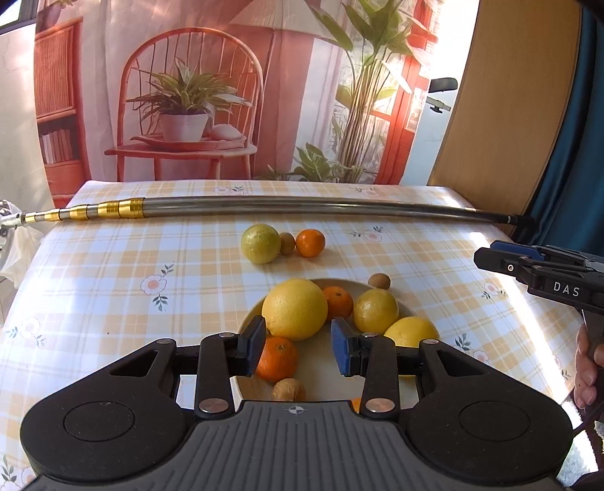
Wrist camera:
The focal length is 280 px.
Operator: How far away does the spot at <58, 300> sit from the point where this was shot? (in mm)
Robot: 235 mm.
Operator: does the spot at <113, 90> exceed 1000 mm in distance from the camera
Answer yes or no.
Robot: No.
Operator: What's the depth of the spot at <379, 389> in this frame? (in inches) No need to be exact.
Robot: 3 in.
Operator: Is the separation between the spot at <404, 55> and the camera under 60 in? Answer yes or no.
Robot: Yes.
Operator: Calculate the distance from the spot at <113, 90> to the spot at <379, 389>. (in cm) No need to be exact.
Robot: 87 cm.
